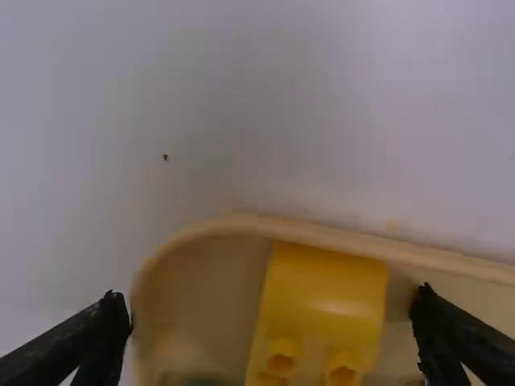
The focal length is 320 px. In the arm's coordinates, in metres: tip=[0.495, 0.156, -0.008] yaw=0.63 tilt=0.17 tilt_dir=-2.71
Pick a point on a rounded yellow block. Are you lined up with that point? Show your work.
Rounded yellow block: pixel (322, 298)
Spot straight below the gripper: (266, 310)
Offset right in the picture ~ 0.016 m
Offset up in the picture ~ 0.015 m
Picture right, in the arm's axes = (cos(yaw), sin(yaw)) = (cos(0.63), sin(0.63)) = (0.808, 0.589)
Picture up, in the arm's axes = (-sin(yaw), cos(yaw)) = (-0.589, 0.808)
Move = offset right * picture right + offset up * picture up = 0.016 * (0.808, 0.589) + 0.015 * (-0.589, 0.808) = (0.004, 0.022) m
Target = tip + move = (0.495, 0.156) + (0.004, 0.022) = (0.499, 0.178) m
Length of the move = sqrt(0.004**2 + 0.022**2) = 0.022 m
Lined up (within 0.02 m)? 0.022 >= 0.02, so no
